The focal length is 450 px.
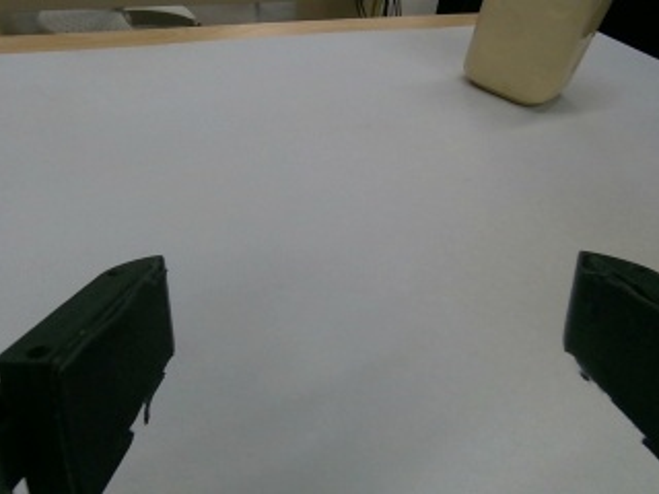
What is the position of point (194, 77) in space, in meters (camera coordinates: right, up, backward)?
(-0.107, 0.135, -0.352)

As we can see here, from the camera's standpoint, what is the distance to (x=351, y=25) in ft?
1.710

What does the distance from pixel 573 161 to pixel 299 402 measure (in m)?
0.275

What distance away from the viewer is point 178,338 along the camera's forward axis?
182 mm

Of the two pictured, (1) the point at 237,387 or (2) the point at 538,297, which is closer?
(1) the point at 237,387

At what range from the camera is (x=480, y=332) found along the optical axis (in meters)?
0.204

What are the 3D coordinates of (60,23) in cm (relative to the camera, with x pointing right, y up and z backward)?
(-92.6, 77.0, -151.1)

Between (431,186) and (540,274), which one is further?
(431,186)

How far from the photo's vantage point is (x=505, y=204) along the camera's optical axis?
278 millimetres

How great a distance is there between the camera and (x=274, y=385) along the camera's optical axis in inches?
6.80

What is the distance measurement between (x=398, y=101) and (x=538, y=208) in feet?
0.480

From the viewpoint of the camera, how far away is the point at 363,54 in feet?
1.397

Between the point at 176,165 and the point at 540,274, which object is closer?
the point at 540,274

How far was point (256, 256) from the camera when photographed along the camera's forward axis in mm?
221

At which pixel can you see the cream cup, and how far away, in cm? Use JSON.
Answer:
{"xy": [532, 48], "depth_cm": 35.2}

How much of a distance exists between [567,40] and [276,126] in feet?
0.755

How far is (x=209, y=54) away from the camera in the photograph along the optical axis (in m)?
0.384

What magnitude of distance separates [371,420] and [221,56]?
1.099 ft
